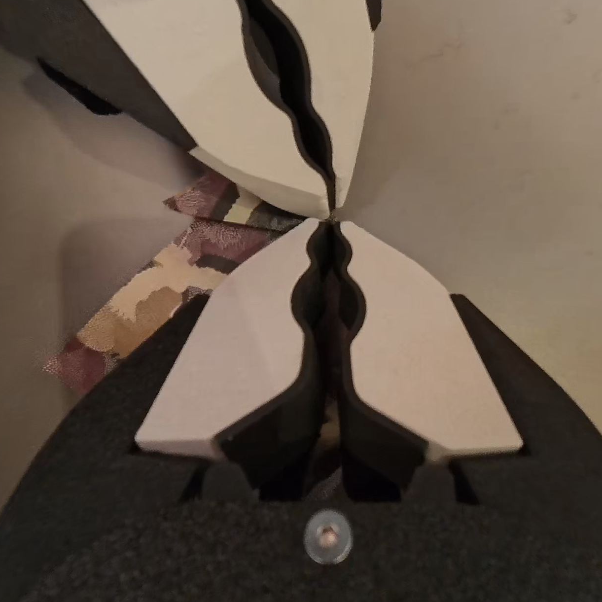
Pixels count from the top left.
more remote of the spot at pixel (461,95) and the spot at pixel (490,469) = spot at pixel (461,95)
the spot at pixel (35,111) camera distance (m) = 0.154
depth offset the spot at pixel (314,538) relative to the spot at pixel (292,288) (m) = -0.043
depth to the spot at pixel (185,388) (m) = 0.075
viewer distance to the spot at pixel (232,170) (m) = 0.104
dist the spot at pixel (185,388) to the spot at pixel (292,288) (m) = 0.034
